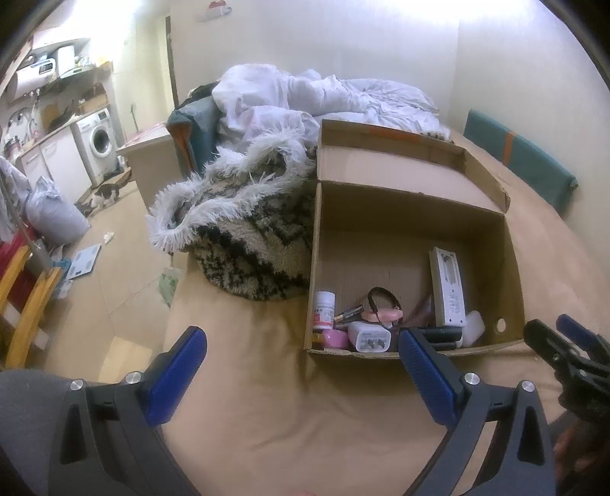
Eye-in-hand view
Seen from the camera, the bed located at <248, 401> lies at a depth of 227 mm.
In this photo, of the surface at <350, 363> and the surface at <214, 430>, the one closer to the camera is the surface at <214, 430>.
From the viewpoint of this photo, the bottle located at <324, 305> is 281 mm away.
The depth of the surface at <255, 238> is 307 mm.
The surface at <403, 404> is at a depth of 221 mm.
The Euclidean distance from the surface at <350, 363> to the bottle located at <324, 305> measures 78 mm.
